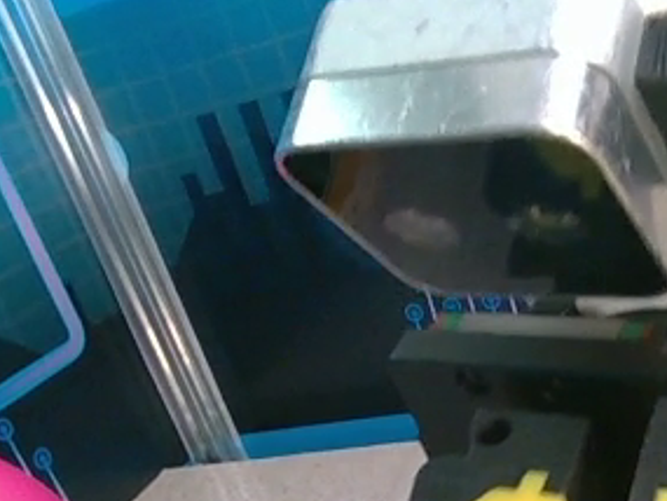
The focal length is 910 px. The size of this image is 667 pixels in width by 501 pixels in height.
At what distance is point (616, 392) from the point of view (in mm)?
135

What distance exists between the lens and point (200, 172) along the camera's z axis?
2.791 ft

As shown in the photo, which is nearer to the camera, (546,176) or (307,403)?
(546,176)

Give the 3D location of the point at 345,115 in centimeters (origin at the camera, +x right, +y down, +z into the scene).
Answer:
(0.2, -1.5, 10.7)

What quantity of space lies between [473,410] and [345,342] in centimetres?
69.9

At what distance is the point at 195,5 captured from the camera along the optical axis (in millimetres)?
798

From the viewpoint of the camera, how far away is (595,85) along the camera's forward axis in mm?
93

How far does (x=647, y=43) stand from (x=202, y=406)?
85.2 cm

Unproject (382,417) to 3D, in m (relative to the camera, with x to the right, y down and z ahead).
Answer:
(0.047, 0.158, 0.858)

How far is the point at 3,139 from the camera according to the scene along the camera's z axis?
82.8 centimetres

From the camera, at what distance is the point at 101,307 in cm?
87.6

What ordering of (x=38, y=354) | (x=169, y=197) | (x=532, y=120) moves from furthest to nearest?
1. (x=169, y=197)
2. (x=38, y=354)
3. (x=532, y=120)

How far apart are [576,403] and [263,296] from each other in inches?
29.06

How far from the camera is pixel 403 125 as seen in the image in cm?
10.2

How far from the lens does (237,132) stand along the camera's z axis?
2.698 ft

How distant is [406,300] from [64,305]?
0.972 feet

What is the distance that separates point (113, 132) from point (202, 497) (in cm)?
33.4

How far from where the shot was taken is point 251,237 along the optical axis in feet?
2.800

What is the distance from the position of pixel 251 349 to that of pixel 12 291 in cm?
21.5

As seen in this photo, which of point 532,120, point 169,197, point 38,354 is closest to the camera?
point 532,120

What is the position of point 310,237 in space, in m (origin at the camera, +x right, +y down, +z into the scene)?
(-0.018, -0.010, 0.828)

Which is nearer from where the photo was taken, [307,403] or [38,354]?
[38,354]
